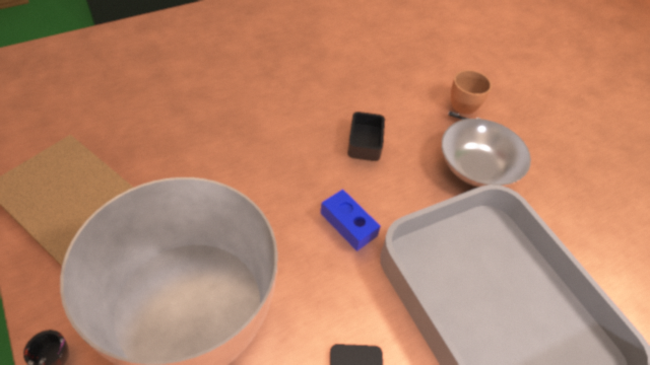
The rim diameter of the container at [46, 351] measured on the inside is 40 millimeters.
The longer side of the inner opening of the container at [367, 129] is 79 millimeters.
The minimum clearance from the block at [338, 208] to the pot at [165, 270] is 140 millimeters.
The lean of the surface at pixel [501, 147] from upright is 44 deg.
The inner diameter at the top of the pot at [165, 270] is 246 millimeters.
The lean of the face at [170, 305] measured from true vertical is 90 deg.
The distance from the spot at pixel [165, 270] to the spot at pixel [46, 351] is 180 millimeters.
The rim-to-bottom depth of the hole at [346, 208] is 4 millimeters.
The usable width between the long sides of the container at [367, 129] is 51 millimeters.
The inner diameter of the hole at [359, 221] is 20 millimeters.
